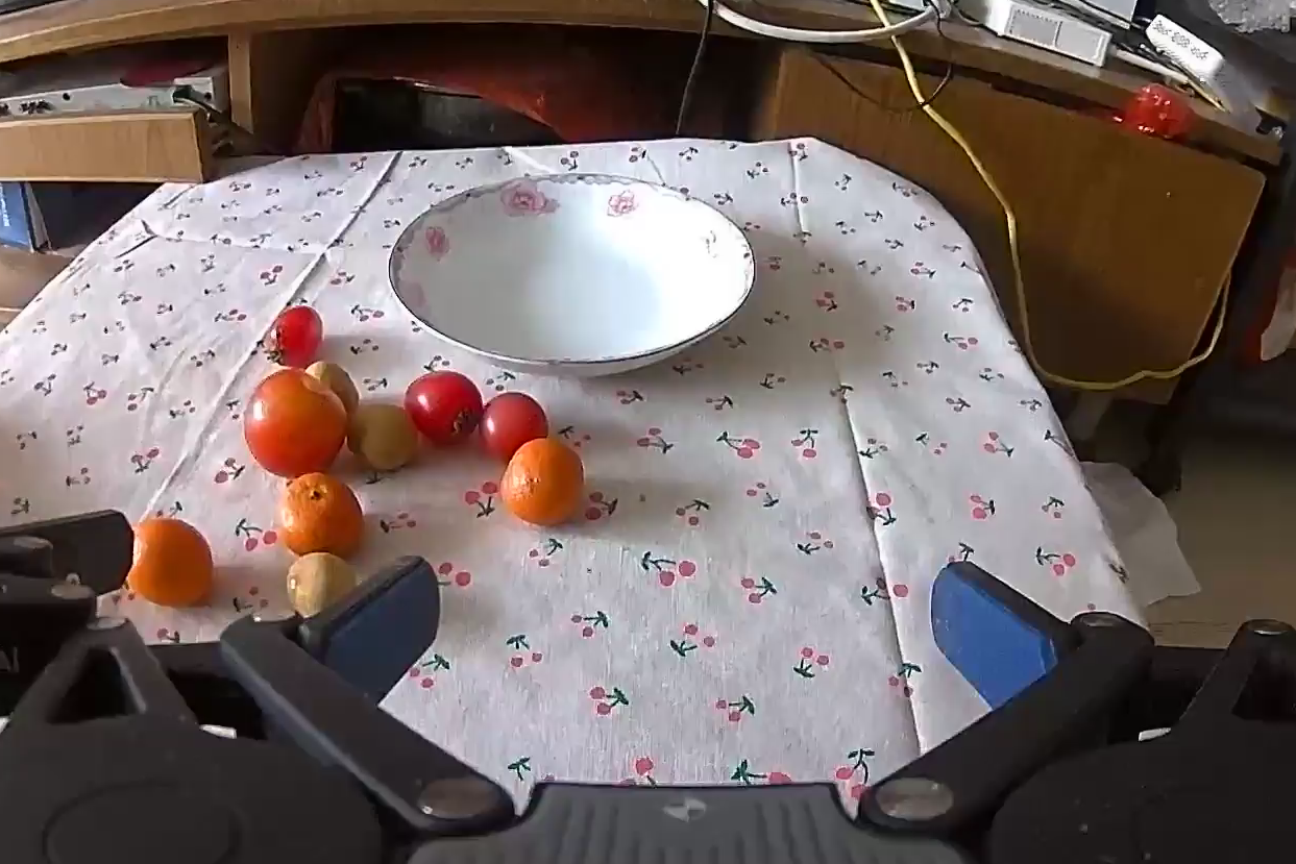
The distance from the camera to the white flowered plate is 417 mm.
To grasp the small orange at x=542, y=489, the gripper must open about 30 mm.
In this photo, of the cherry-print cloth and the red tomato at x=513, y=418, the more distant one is the red tomato.
